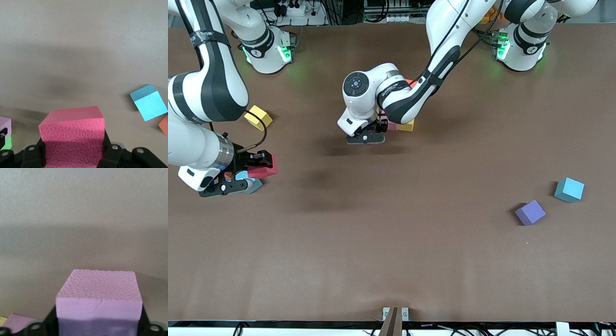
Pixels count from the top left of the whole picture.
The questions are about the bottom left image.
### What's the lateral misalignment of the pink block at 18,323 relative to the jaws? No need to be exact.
Approximately 0.08m to the left.

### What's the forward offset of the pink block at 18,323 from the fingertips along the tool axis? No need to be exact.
0.01m from the fingertips.

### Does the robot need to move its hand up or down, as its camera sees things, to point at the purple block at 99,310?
Up, toward the purple block at 99,310.

